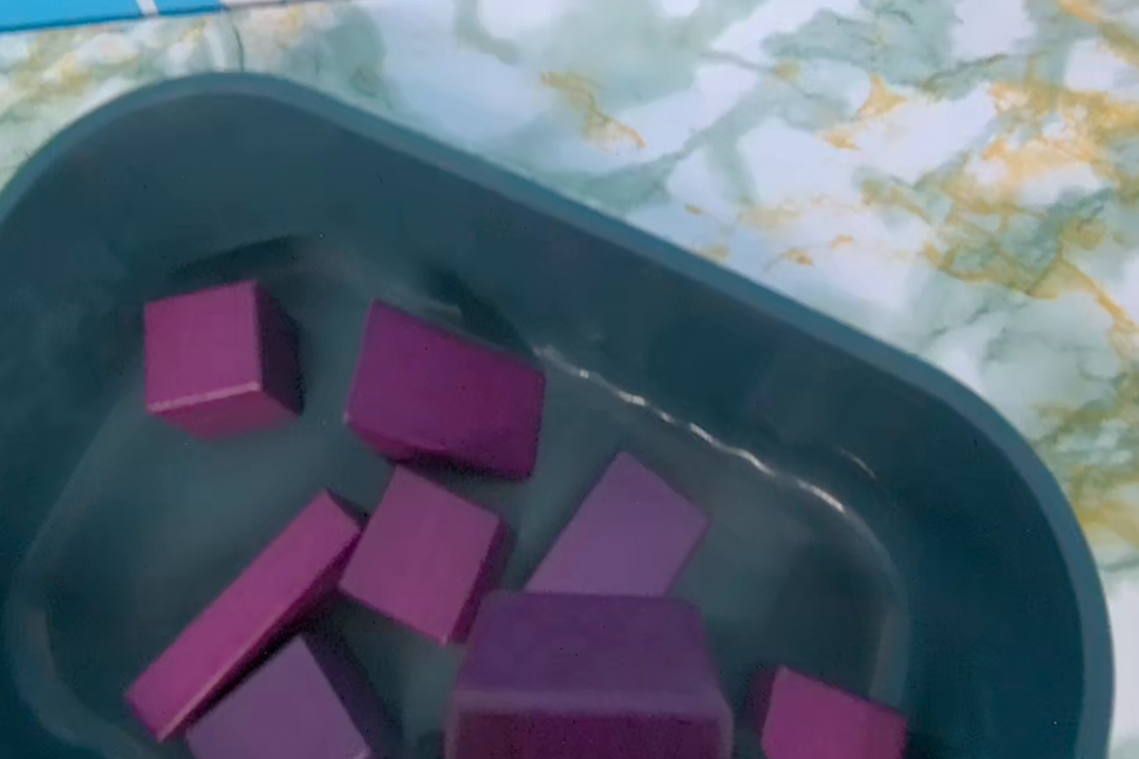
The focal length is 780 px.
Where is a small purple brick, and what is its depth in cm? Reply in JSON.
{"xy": [447, 398], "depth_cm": 19.8}
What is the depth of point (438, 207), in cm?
19.1
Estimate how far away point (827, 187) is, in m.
0.253
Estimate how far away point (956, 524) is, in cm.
17.4
